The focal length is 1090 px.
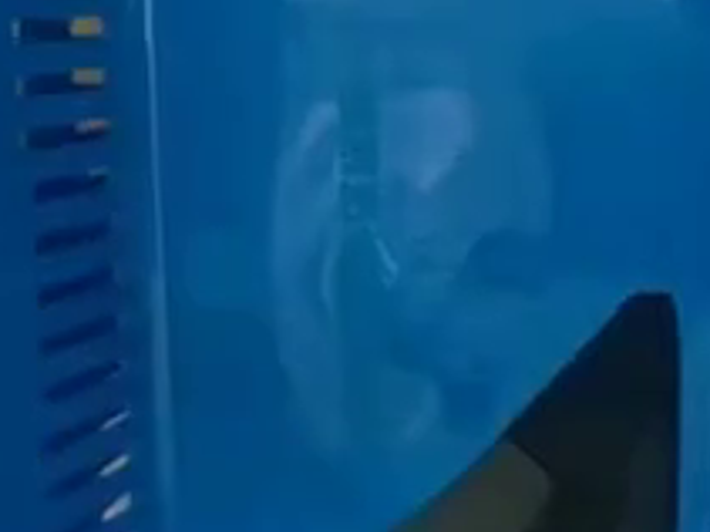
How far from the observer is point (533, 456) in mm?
70

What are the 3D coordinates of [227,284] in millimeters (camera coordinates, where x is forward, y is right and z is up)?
(194, -20, -3)

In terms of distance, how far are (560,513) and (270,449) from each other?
13.9 cm

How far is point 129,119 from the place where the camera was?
18.8cm

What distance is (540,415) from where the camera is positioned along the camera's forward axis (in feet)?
0.25

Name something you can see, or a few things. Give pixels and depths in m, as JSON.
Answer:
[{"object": "blue basket", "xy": [230, 62], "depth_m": 0.183}]

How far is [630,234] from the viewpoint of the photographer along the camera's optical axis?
16.6 centimetres

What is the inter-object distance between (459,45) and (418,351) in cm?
5.1

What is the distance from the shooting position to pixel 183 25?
18.4cm

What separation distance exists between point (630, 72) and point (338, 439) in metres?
0.08

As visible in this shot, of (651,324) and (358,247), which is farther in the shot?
(358,247)

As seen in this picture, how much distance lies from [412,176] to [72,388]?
0.204 feet

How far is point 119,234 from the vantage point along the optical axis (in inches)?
7.55

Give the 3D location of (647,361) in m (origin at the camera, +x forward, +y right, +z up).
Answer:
(0.083, 0.023, -0.008)

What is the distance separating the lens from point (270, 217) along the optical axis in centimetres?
18.8

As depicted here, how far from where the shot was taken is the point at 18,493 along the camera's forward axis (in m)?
0.18

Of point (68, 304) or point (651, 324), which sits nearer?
point (651, 324)
